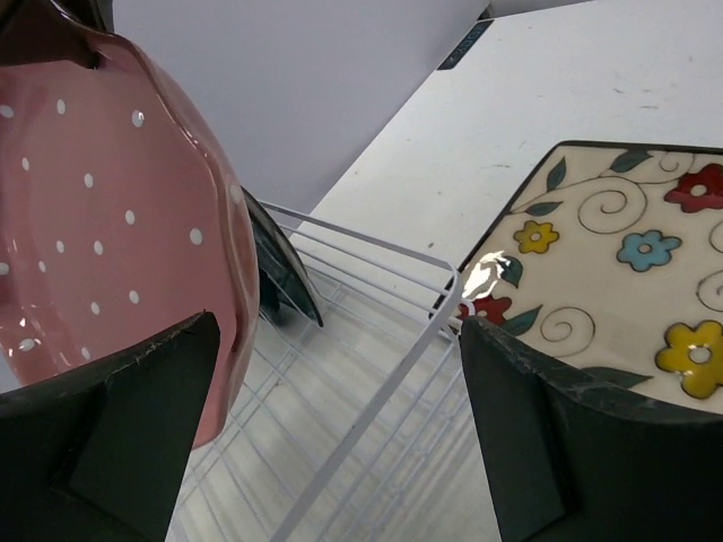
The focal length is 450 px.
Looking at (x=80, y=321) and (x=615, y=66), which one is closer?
(x=80, y=321)

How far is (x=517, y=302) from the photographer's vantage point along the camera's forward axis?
341mm

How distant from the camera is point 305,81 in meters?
0.563

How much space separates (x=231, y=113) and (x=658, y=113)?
17.29 inches

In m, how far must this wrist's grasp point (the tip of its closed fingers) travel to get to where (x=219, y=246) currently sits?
0.049

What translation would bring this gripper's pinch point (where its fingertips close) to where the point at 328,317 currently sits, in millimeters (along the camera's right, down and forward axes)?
(-20, 28, 313)

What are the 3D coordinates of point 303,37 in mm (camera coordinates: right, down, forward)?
(-61, -293, 544)

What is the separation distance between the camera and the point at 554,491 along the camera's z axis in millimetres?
80

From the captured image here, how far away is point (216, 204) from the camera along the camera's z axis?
0.149m

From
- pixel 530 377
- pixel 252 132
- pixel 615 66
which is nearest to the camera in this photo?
pixel 530 377

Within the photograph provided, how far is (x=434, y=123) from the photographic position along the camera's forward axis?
0.568 meters

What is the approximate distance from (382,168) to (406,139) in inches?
2.13

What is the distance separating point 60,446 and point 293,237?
0.528m

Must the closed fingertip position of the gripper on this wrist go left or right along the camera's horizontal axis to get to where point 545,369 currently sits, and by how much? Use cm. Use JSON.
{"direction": "right", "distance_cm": 4.6}

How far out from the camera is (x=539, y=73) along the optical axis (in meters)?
0.511

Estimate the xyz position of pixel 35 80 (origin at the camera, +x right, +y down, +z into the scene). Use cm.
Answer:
(-13.8, -8.5, 19.0)

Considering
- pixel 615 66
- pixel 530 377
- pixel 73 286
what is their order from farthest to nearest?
pixel 615 66 → pixel 73 286 → pixel 530 377

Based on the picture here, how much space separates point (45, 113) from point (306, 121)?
412 mm

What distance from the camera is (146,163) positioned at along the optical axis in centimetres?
16.8

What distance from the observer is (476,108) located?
0.539 m

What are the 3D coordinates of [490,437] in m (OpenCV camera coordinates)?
(0.037, 0.043, 0.117)

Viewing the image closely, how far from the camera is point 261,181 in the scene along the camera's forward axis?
571 mm

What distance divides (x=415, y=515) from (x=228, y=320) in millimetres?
220

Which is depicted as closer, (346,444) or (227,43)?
(346,444)

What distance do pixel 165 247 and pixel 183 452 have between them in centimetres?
8.3

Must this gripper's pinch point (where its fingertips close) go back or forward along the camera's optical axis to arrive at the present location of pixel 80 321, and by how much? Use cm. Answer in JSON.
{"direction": "forward", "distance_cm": 7.4}
